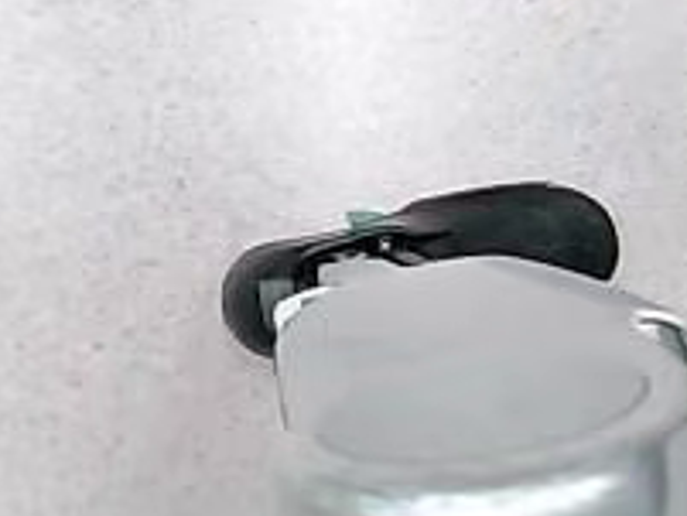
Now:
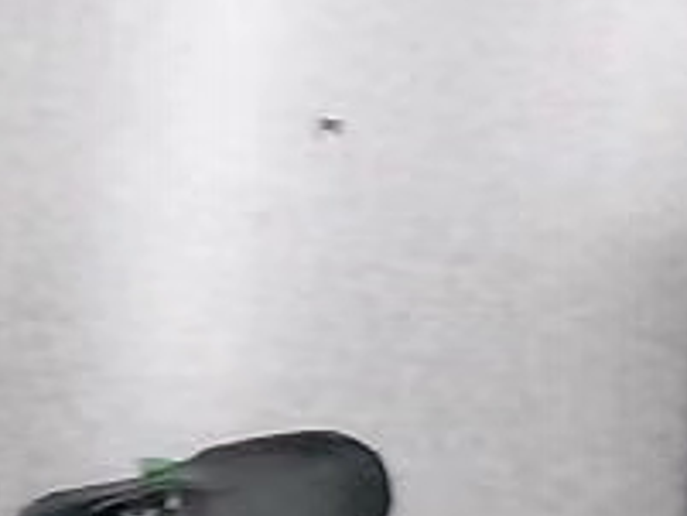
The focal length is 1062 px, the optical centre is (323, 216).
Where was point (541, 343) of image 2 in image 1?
out of view
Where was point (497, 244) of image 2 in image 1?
out of view
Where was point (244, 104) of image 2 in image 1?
out of view
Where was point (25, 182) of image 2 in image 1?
out of view
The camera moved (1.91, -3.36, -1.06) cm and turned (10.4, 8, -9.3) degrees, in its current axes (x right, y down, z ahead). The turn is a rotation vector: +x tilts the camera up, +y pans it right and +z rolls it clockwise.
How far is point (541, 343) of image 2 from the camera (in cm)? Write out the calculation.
Match in image 1: out of view, so can't triangulate
Depth by eye: about 57.7 cm
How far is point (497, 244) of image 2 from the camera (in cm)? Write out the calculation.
Match in image 1: out of view, so can't triangulate
Depth by eye: about 58.7 cm
